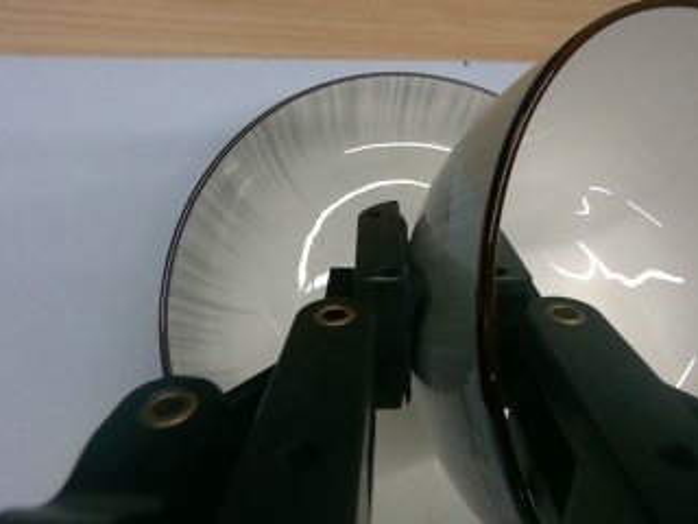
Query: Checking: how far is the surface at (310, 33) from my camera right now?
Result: 241 mm
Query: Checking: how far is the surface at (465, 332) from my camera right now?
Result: 69 mm
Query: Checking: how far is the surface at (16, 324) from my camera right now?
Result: 149 mm
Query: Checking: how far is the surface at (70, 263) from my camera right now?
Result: 159 mm
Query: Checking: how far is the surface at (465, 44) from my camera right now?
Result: 270 mm
